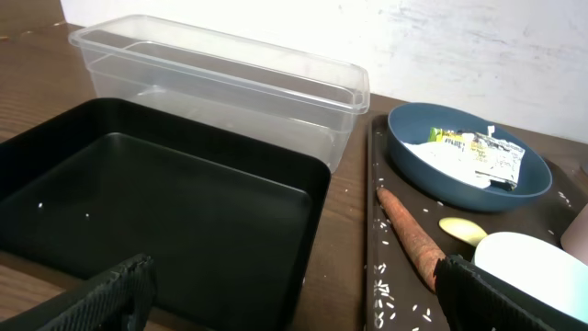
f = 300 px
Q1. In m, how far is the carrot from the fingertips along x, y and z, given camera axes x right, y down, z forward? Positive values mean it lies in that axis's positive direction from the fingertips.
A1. (0.113, 0.041, 0.165)

